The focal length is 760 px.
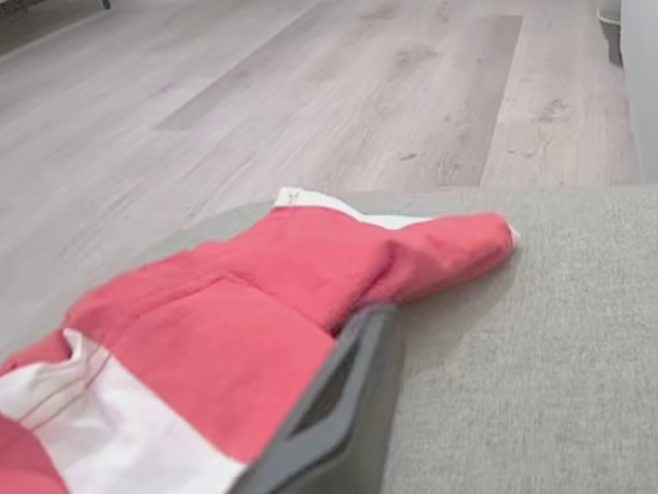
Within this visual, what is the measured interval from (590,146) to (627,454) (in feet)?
3.971

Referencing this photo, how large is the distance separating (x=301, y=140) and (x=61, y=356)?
1.343m

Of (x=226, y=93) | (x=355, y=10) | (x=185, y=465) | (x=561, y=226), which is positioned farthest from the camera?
(x=355, y=10)

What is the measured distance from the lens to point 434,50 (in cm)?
202.8

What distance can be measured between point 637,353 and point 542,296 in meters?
0.058

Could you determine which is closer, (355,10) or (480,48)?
(480,48)

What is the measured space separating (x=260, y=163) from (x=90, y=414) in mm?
1279

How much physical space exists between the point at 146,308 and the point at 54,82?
2.070 meters

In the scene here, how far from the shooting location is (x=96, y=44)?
8.266ft

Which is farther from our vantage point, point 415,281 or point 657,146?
point 657,146

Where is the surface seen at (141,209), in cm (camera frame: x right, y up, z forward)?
(-30.0, 6.1, 140.9)

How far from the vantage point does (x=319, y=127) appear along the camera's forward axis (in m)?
1.631

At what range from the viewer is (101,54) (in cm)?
237.8

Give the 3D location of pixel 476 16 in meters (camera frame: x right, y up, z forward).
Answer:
(0.442, 0.711, 2.314)

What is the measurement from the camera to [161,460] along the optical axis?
23.0cm

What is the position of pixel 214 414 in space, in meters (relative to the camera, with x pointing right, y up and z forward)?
(-0.033, -0.050, 0.242)

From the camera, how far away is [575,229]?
0.361 meters

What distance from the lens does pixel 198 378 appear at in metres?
0.250

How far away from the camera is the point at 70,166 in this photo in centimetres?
163.4

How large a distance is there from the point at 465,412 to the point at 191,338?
9.1 centimetres

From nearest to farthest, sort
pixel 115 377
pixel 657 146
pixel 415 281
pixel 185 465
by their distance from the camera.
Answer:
pixel 185 465 < pixel 115 377 < pixel 415 281 < pixel 657 146

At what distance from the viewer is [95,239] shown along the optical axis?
1331 mm

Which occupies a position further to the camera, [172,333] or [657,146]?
[657,146]
